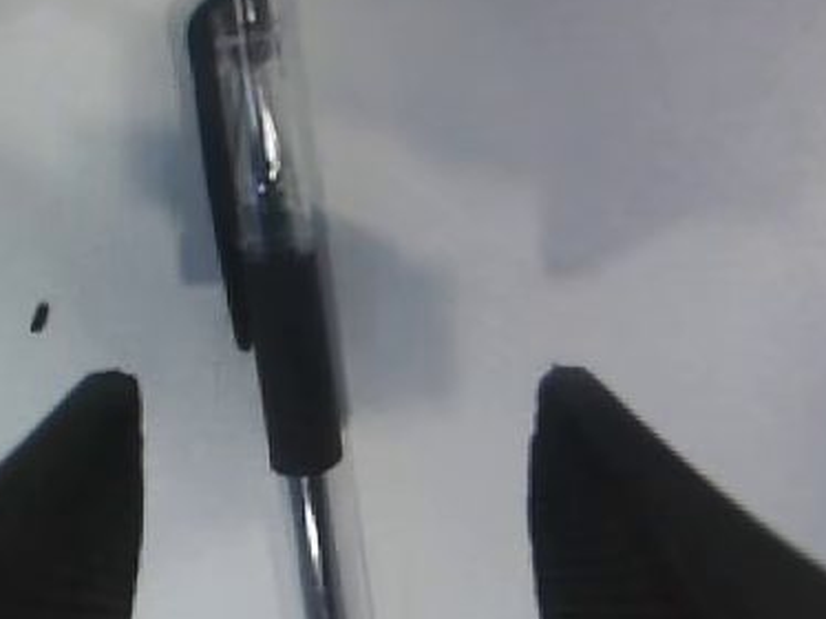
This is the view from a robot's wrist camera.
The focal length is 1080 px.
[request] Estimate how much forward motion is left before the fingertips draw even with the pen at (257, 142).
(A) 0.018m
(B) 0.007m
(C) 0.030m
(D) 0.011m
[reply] (C)
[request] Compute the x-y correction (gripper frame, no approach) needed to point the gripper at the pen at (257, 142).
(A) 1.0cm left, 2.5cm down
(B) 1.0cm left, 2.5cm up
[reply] (B)
